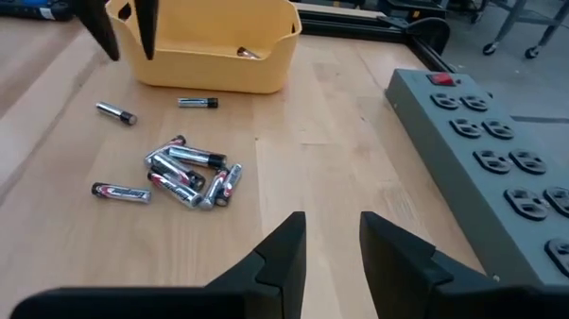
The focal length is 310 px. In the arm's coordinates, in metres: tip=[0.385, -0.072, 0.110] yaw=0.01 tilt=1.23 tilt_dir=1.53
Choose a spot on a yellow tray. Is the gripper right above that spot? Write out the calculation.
Yellow tray: at (210, 42)
Going straight down, the gripper lands: below the picture
Offset right in the picture: about -0.133 m
Offset up in the picture: about 0.370 m
Picture right, in the arm's axes = (cos(yaw), sin(yaw)) = (cos(0.01), sin(0.01)) = (1.000, 0.010)
Picture up, in the arm's axes = (-sin(yaw), cos(yaw)) = (-0.010, 1.000)
Move = offset right * picture right + offset up * picture up = -0.133 * (1.000, 0.010) + 0.370 * (-0.010, 1.000) = (-0.137, 0.369) m
New position = tip + move = (0.385, -0.072) + (-0.137, 0.369) = (0.248, 0.297) m
Length of the move = sqrt((-0.137)^2 + 0.369^2) = 0.394 m
Lined up (within 0.02 m)? 0.394 >= 0.02, so no
